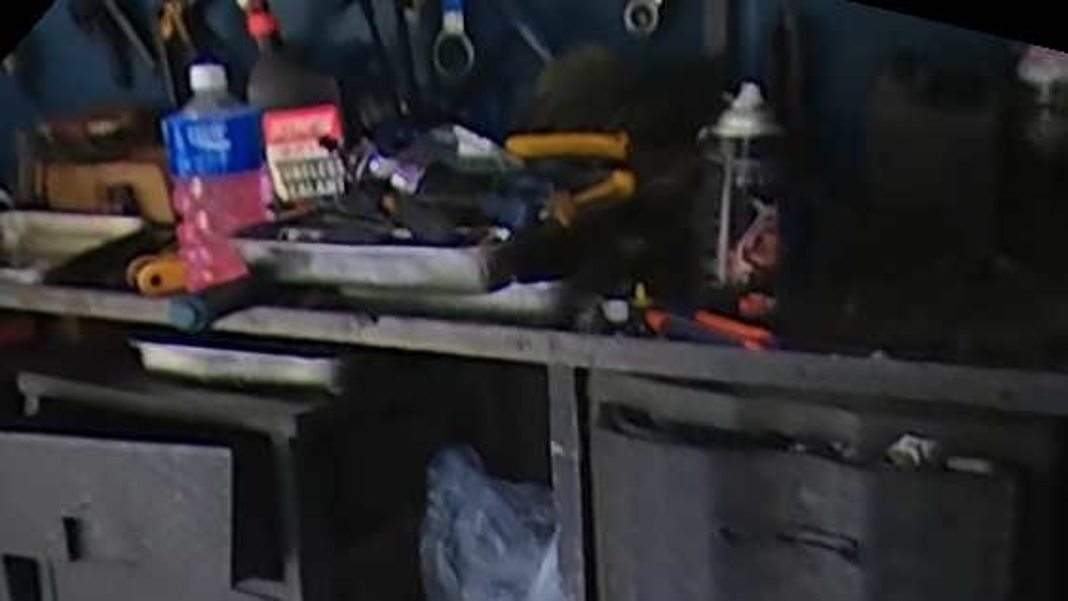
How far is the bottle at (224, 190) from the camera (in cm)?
104.6
